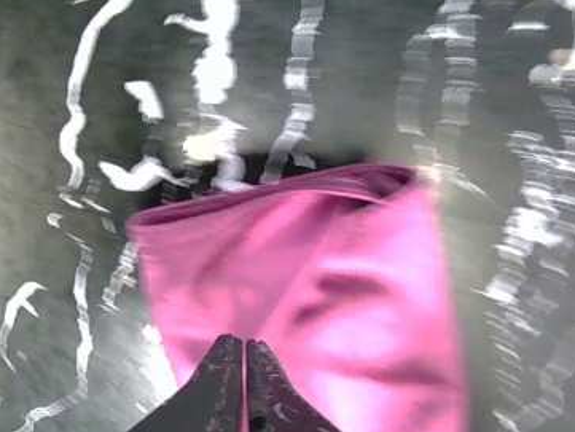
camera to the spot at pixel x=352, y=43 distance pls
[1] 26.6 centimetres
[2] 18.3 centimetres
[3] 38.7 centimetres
2
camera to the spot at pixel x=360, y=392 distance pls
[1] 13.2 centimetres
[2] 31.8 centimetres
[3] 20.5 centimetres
3
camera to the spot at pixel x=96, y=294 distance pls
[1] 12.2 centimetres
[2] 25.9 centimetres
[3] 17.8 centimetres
3
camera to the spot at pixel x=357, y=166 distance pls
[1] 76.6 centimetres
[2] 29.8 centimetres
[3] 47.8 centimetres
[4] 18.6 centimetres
4
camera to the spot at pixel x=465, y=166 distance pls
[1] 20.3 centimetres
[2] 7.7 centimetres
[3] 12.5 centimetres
1
